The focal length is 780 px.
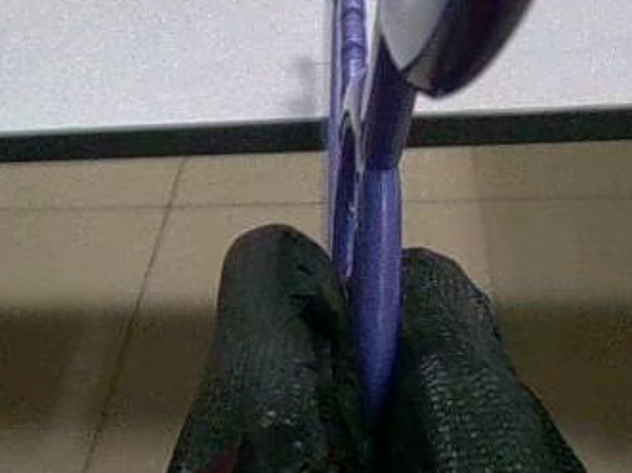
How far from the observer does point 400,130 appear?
0.08m

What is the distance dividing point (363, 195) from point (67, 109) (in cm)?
26.2

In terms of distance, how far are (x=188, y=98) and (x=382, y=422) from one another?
0.836ft

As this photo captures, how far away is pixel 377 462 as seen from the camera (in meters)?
0.07

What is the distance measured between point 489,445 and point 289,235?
30 millimetres

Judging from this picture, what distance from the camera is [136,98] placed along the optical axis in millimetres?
313

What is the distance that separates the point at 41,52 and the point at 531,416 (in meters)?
0.34

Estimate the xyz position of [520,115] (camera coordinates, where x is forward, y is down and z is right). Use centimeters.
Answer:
(27.8, -4.4, 7.4)

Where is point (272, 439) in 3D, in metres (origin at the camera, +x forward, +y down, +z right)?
(0.059, 0.015, -0.003)

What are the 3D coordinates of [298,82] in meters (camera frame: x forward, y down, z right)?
(0.305, -0.061, -0.006)

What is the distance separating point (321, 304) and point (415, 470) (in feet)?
0.06

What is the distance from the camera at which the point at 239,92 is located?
12.00 inches

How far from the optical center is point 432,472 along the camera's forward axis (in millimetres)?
60

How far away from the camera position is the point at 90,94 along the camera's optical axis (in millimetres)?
321

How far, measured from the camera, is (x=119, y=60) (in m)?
0.34

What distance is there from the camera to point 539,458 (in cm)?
6.1

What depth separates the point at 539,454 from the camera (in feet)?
0.20

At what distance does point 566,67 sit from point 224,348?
25.9 centimetres
